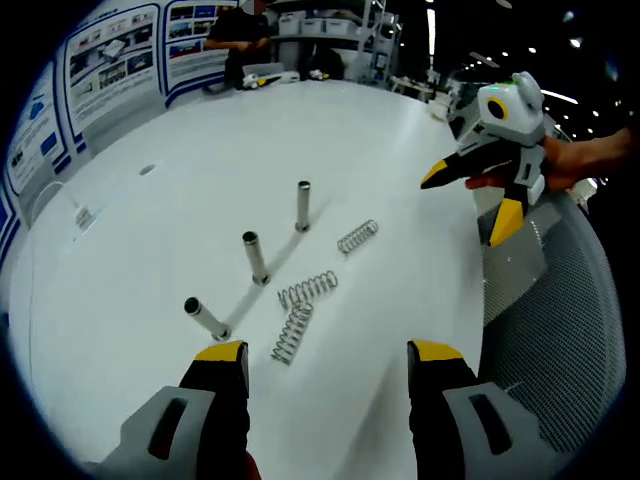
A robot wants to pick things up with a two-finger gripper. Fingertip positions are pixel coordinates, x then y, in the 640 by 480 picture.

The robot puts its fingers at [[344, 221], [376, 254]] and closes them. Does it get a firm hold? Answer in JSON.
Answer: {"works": true}

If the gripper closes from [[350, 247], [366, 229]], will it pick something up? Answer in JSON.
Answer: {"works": false, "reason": "too_narrow"}

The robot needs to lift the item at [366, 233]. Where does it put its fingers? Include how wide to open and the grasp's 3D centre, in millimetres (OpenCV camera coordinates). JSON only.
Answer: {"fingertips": [[347, 228], [370, 247]], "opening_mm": 34, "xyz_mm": [37, -7, 226]}

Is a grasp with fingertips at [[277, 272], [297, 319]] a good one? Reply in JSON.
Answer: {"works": false, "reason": "blocked"}

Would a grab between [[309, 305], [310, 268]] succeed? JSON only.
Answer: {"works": true}

